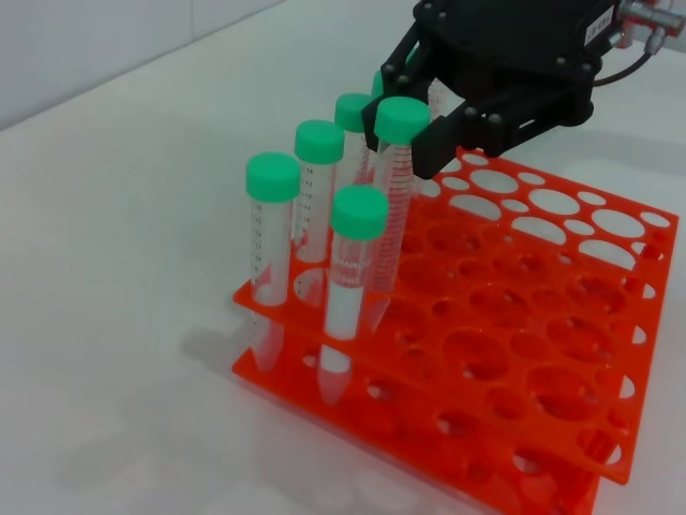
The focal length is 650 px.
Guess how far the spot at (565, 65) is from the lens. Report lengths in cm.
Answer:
I'd estimate 25.8 centimetres.
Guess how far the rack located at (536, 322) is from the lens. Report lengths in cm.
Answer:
I'd estimate 29.6 centimetres.
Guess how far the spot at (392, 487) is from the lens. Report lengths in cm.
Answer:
I'd estimate 27.4 centimetres.
